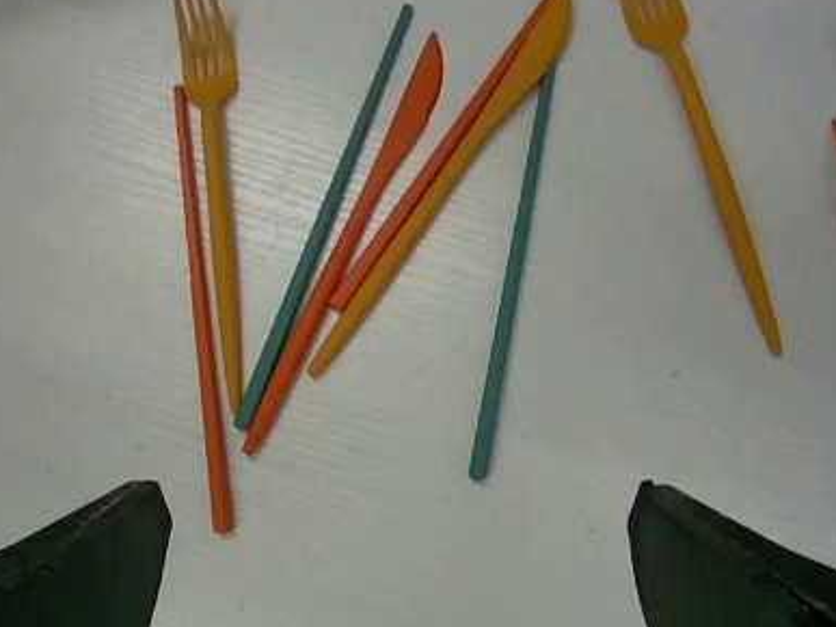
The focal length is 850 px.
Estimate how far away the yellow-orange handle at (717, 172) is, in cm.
33.5
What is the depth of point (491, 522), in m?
0.33
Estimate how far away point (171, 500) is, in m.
0.34
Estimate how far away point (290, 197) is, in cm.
35.0
